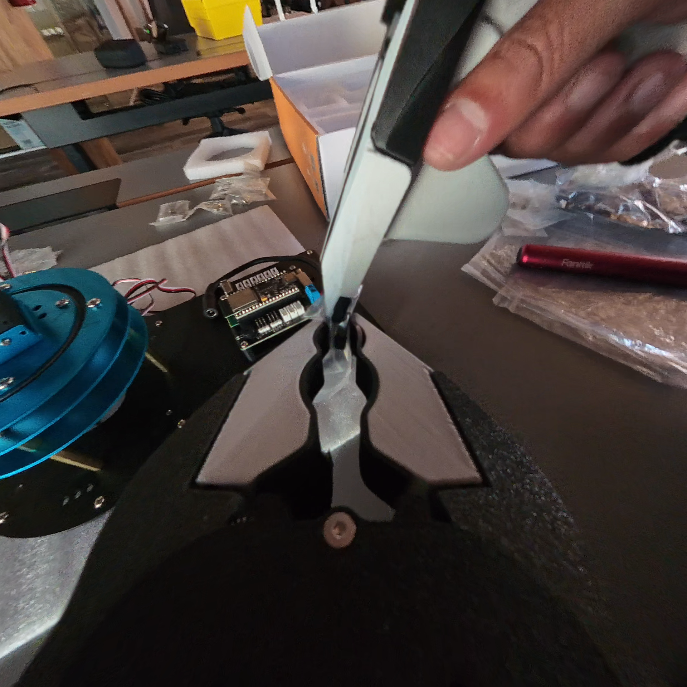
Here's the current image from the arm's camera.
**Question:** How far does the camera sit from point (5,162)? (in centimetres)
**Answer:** ~276 cm

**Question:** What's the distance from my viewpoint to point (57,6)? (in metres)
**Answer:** ~2.41 m

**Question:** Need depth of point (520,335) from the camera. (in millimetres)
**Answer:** ~219 mm

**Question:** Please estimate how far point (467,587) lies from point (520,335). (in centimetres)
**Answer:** ~21 cm

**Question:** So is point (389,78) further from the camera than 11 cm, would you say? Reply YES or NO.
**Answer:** NO

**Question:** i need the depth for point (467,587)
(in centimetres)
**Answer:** ~4 cm

